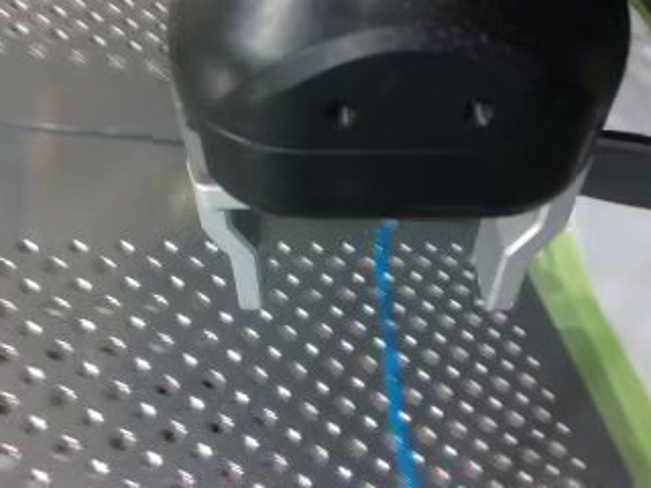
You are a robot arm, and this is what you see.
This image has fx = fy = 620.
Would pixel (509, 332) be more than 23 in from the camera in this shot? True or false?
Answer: false
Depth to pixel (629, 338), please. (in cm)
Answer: I'd estimate 40.5 cm.
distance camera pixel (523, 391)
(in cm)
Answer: Looks like 33.9 cm.
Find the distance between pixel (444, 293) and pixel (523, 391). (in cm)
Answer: My estimate is 6.9 cm.
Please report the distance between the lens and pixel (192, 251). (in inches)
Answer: Roughly 11.8 in from the viewpoint.
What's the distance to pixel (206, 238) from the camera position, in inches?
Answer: That's 12.1 in.
